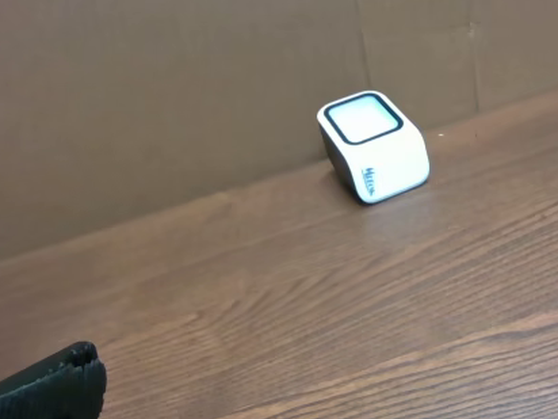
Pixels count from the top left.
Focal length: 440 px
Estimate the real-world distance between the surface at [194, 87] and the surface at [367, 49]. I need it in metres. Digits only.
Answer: 0.234
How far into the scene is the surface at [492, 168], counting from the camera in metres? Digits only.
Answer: 0.468
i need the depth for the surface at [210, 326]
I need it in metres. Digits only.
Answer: 0.389
